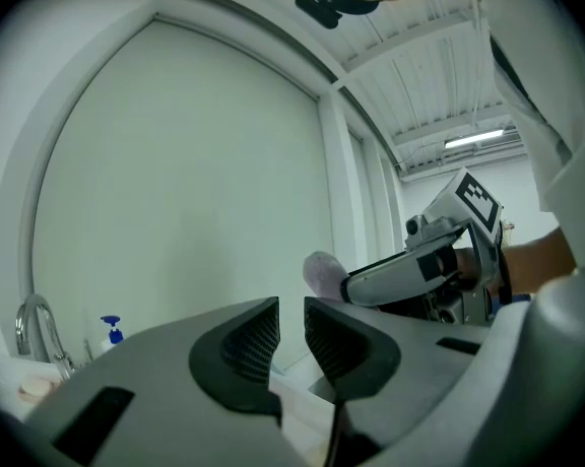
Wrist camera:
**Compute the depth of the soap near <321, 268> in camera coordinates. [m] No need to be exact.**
approximately 0.12 m

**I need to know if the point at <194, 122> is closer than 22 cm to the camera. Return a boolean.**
false

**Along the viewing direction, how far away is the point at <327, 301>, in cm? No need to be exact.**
approximately 10 cm

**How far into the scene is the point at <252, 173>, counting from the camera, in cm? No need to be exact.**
approximately 71 cm

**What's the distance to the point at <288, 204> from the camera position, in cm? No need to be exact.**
approximately 86 cm

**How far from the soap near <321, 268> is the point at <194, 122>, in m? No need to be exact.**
approximately 0.80 m

